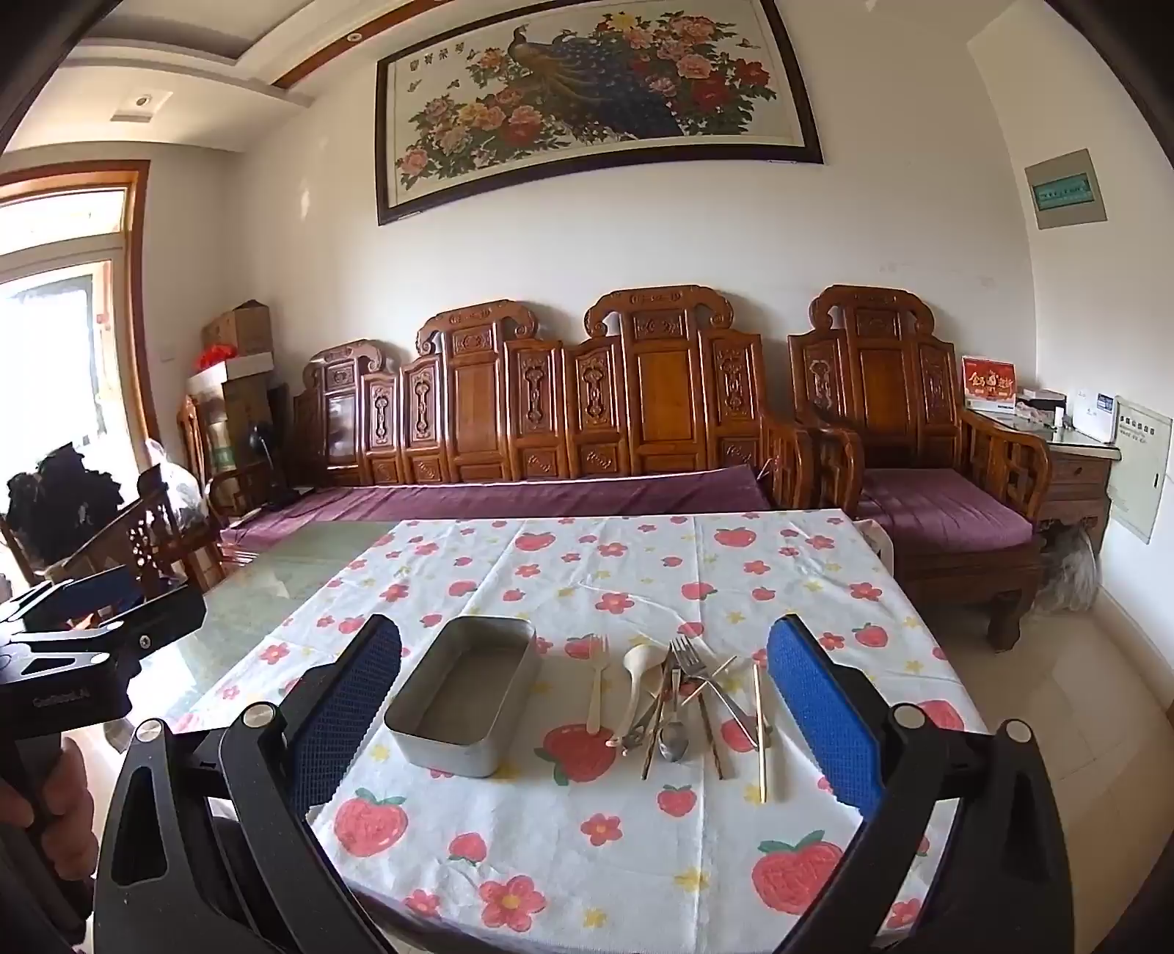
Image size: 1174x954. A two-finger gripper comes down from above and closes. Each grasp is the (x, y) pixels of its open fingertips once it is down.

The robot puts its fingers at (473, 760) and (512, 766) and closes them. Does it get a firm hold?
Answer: No

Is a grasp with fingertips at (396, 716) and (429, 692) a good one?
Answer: No

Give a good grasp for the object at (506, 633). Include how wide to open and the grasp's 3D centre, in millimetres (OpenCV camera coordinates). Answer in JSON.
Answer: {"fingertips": [[507, 677], [547, 680]], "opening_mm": 49, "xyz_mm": [-65, 211, 487]}

